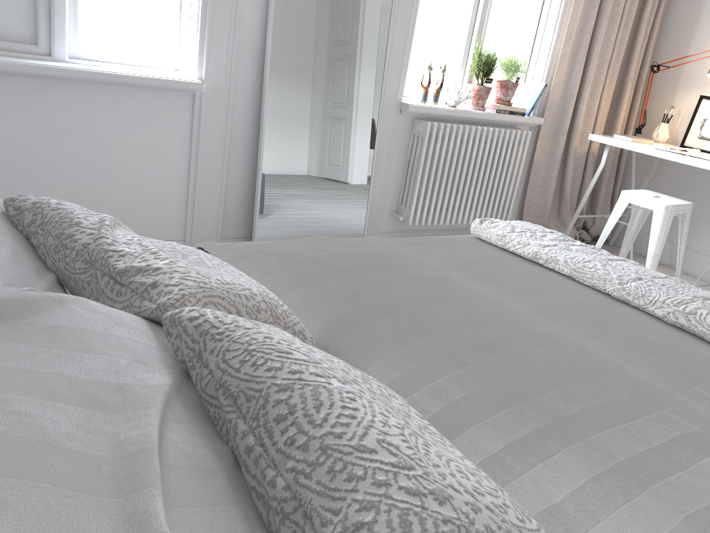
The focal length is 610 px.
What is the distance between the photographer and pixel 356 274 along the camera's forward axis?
4.44 feet

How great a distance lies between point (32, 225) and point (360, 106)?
7.58 feet

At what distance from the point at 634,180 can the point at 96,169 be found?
10.5 ft

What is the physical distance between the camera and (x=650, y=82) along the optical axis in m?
4.21

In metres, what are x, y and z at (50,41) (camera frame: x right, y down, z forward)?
(-1.22, -0.89, 2.47)

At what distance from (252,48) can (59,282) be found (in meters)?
2.07

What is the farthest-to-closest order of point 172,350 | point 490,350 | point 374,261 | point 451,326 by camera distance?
point 374,261 → point 451,326 → point 490,350 → point 172,350

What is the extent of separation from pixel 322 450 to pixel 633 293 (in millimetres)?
1249

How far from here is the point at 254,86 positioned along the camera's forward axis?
290 centimetres

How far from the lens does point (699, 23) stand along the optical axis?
391 centimetres

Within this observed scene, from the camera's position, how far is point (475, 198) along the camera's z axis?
148 inches

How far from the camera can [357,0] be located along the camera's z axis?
117 inches

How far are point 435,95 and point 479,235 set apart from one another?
1672 mm

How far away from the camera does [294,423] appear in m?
0.58

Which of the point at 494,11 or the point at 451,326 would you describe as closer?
the point at 451,326

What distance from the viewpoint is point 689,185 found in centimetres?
403

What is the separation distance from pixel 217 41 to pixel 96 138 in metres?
0.67

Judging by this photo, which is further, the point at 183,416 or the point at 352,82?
the point at 352,82

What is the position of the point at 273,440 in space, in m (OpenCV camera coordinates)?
(-0.08, 0.17, 0.58)

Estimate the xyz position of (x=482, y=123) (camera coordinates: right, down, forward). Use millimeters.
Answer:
(778, -854, 3742)

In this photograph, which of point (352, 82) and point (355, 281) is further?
point (352, 82)

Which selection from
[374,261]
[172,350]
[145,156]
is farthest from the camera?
[145,156]

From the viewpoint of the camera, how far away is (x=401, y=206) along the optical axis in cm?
359
